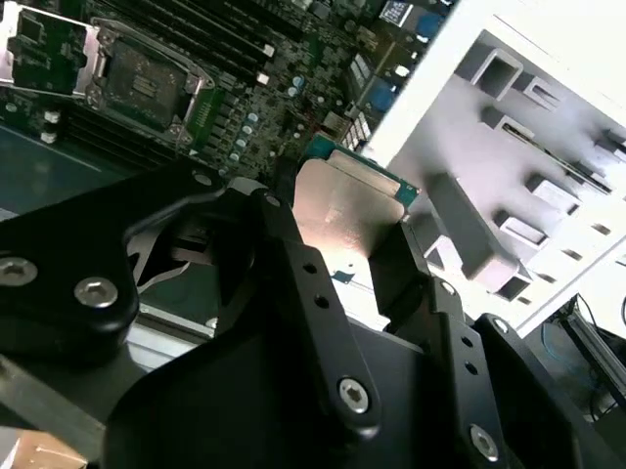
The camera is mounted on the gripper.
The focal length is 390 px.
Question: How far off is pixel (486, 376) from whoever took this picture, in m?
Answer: ~0.08 meters

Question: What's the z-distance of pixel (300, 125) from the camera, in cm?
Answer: ~33 centimeters

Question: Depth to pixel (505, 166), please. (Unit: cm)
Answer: ~38 centimeters

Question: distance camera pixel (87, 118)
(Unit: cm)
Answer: ~34 centimeters

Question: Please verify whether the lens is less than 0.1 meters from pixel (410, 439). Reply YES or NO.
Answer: YES

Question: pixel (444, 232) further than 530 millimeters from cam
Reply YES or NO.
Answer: NO

